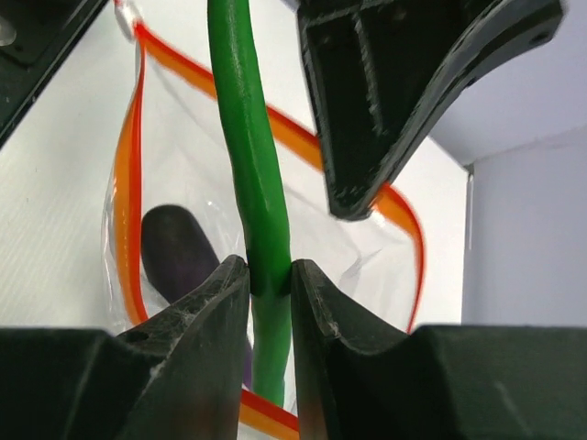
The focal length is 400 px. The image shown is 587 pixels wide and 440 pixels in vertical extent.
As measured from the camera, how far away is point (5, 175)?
12.61 inches

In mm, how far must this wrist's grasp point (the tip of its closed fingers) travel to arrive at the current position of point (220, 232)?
296

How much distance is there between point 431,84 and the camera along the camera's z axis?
0.487 ft

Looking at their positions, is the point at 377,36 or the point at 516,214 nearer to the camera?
the point at 377,36

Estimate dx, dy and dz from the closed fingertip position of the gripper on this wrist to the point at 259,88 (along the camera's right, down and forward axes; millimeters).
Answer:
(-1, -57, -30)

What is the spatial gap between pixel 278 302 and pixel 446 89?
106 millimetres

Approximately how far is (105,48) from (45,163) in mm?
145

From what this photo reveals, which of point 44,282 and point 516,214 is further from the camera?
point 516,214

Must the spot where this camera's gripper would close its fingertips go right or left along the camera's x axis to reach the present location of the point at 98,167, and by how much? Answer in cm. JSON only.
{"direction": "left", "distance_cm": 17.9}

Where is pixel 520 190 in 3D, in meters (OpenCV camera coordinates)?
(0.438, -0.058, 0.779)

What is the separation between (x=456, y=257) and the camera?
73.8cm

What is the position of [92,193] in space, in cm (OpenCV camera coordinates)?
(-18.9, -2.5, 36.2)

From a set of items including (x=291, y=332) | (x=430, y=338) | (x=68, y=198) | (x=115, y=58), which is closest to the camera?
(x=430, y=338)

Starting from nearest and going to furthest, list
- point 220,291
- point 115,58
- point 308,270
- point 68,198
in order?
point 220,291
point 308,270
point 68,198
point 115,58

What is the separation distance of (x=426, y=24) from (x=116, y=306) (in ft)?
1.08

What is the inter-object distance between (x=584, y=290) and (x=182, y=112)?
643 millimetres

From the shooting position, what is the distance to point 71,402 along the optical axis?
0.095 ft

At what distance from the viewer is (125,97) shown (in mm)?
403

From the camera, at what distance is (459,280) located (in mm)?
727

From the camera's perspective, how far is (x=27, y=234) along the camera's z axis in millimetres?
322

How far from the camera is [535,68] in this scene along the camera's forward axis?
0.67 metres

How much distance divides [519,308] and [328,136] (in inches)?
25.99

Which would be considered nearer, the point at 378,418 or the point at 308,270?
the point at 378,418

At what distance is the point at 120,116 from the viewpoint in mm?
395

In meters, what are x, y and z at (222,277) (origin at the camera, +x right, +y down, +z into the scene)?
(-0.021, 0.017, 0.117)

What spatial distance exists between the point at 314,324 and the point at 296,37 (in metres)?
0.61

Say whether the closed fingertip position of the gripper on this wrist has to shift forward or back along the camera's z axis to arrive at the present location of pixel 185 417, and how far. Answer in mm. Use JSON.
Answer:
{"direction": "back", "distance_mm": 91}
